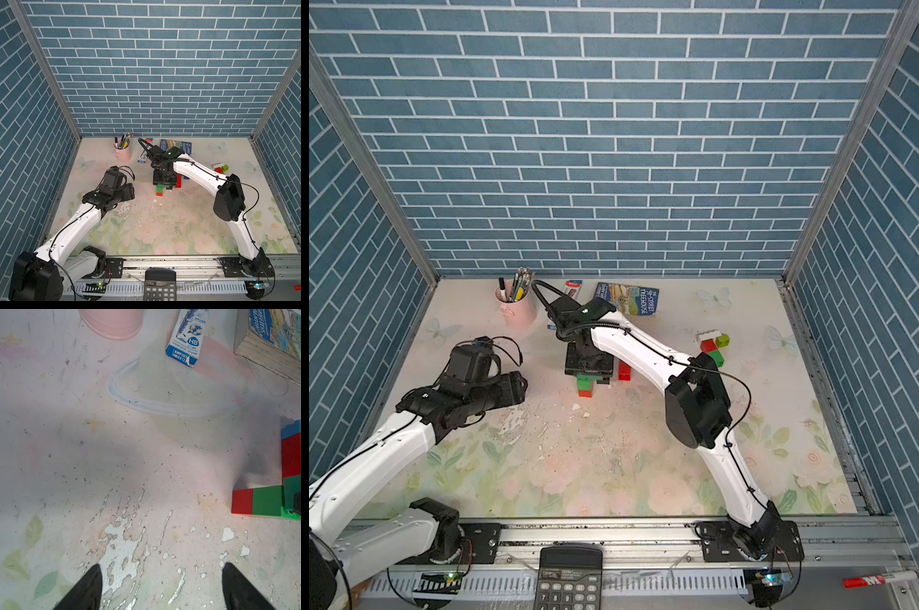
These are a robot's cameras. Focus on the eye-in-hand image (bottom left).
Is the pencil box at <184, 340> leftward or rightward of the gripper?
Answer: right
In the eye-in-hand camera, how far vertically is the pencil box at <184, 340> from the gripper's approach line in mm?
Answer: up by 137
In the direction the fingers point, how far is the pencil box at <184, 340> ahead of the jaws in mm?
Answer: 256
